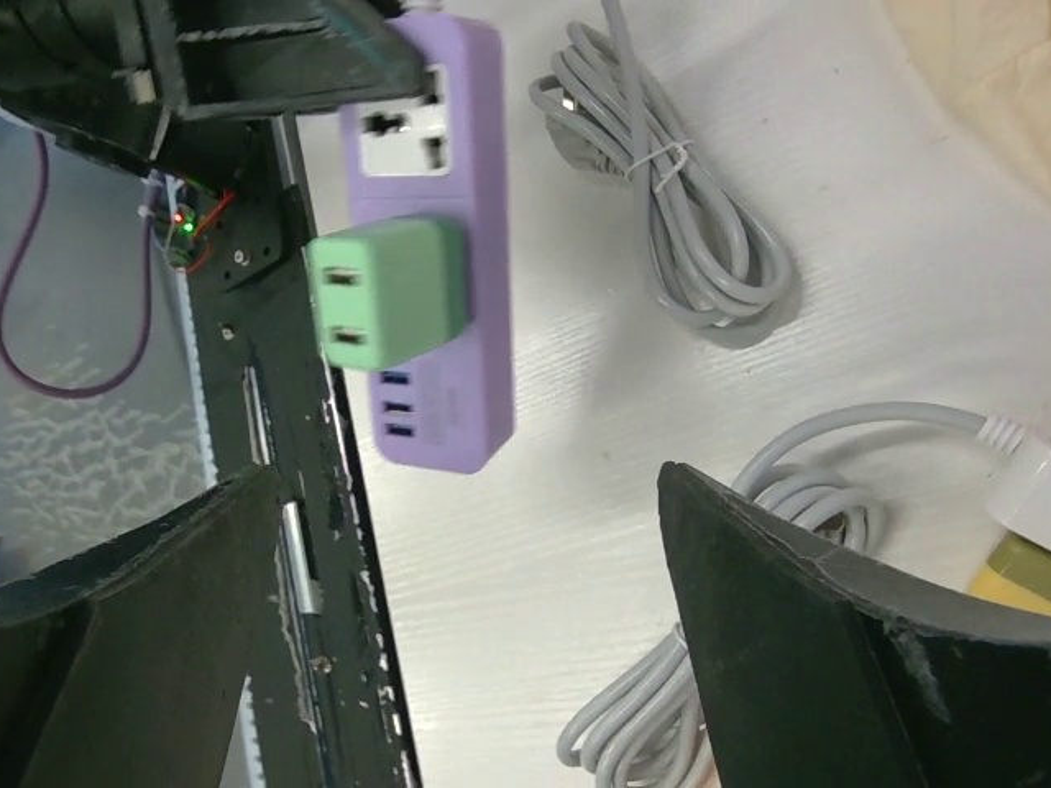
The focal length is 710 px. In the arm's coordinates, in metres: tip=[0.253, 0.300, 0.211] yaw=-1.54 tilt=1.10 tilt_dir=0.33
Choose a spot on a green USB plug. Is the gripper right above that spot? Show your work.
Green USB plug: at (386, 266)
Where the gripper would land: (694, 483)
Error right in the image ~ -0.039 m
Error up in the image ~ 0.058 m
Image right, in the arm's axes = (cos(yaw), sin(yaw)) = (cos(-1.54), sin(-1.54)) = (0.031, -1.000)
Image up, in the arm's axes = (-sin(yaw), cos(yaw)) = (1.000, 0.031)
Move = error right * image right + error up * image up = -0.039 * (0.031, -1.000) + 0.058 * (1.000, 0.031) = (0.057, 0.041) m
Target = tip + move = (0.253, 0.300) + (0.057, 0.041) = (0.310, 0.341) m
Distance to move = sqrt(0.057**2 + 0.041**2) = 0.070 m
Lined up (within 0.02 m)? 0.070 >= 0.02, so no
